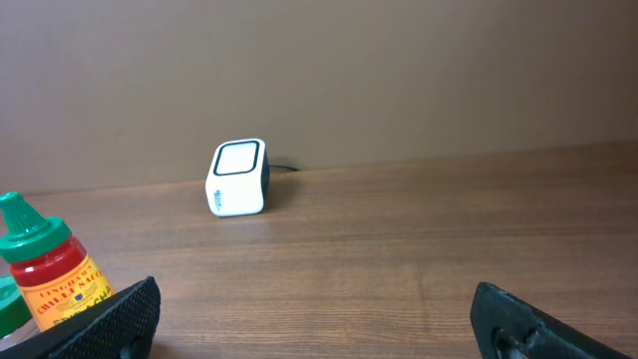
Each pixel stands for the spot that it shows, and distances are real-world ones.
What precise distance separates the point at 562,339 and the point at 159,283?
1.388 ft

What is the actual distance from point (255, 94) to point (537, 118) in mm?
505

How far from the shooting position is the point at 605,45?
19.98 inches

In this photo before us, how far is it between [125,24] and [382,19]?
1.438 ft

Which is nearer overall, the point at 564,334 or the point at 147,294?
the point at 564,334

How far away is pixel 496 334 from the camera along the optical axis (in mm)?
82

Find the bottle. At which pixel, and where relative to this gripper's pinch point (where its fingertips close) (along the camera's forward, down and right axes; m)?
(50, 275), offset (0.134, 0.035, -0.190)

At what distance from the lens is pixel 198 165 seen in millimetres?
665

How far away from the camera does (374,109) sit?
584 millimetres

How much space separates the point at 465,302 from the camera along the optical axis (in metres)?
0.309

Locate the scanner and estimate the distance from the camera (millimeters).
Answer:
[238,178], 504 millimeters

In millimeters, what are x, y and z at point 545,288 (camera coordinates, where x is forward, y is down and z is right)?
(311, 107, 223)

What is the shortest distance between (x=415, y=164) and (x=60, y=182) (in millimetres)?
766

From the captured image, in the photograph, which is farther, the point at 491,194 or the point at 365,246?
the point at 491,194

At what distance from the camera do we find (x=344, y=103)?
0.584 metres

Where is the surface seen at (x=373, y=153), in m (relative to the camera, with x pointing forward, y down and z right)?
(0.622, -0.048, 0.110)

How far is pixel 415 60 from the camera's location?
0.541 metres

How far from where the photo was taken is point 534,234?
383 millimetres

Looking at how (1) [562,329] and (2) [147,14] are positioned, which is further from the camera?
(2) [147,14]
